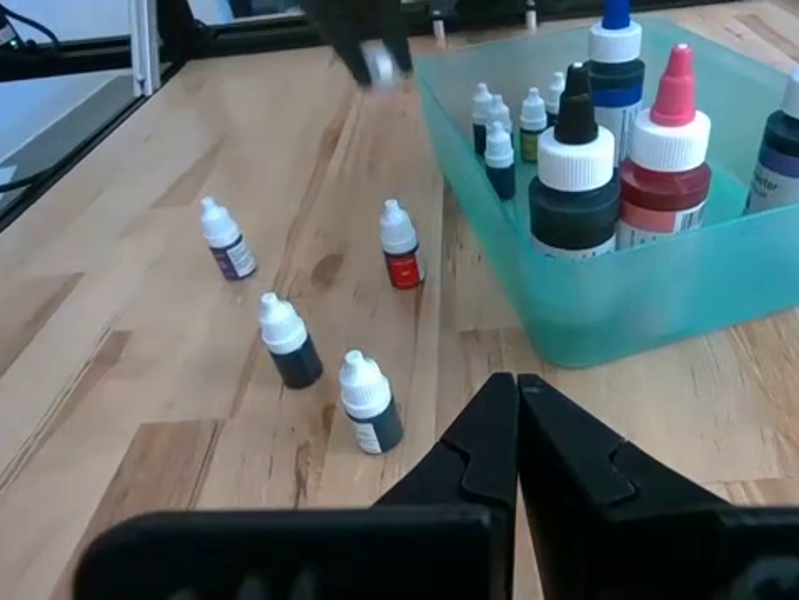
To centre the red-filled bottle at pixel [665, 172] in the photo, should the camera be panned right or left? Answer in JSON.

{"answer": "right"}

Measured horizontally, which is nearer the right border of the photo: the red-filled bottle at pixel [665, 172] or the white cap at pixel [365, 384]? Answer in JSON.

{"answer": "the red-filled bottle"}

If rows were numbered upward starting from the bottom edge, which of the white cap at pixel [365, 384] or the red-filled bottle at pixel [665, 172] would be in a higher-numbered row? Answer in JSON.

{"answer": "the red-filled bottle"}

